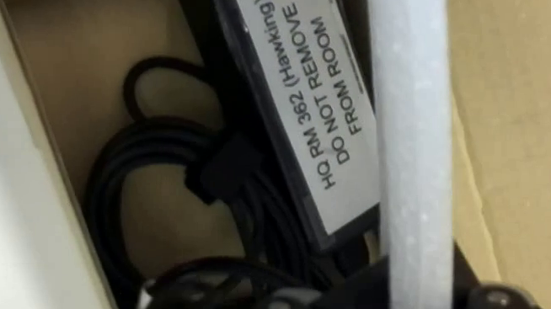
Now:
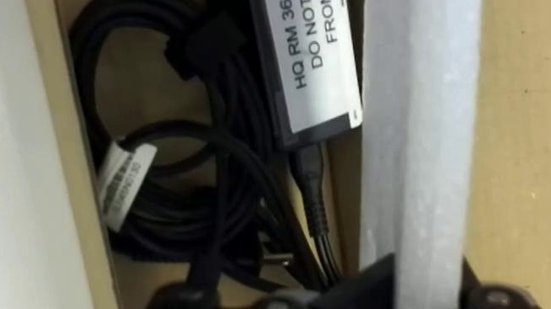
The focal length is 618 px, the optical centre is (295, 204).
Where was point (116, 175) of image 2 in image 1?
hidden
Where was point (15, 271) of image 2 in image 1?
out of view
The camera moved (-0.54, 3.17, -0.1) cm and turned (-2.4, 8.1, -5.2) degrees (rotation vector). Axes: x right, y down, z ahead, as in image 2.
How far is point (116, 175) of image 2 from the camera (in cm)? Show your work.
Match in image 1: hidden, so can't triangulate
Estimated depth ≈ 20.8 cm
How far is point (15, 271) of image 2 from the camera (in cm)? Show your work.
Match in image 1: out of view, so can't triangulate
Estimated depth ≈ 21.2 cm
